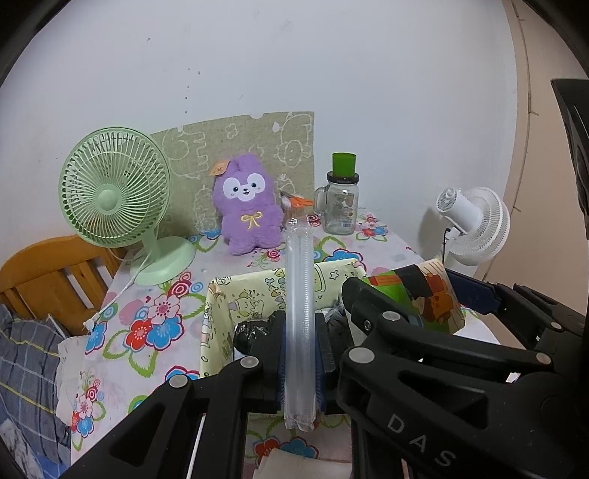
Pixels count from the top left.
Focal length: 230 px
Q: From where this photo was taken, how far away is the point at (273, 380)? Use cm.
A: 6.5 cm
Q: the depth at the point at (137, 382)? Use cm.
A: 22.4 cm
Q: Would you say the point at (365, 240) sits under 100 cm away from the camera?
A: yes
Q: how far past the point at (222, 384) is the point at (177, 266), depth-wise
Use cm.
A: 38.1 cm
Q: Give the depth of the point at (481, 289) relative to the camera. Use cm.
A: 10.3 cm
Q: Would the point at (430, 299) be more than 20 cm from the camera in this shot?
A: no
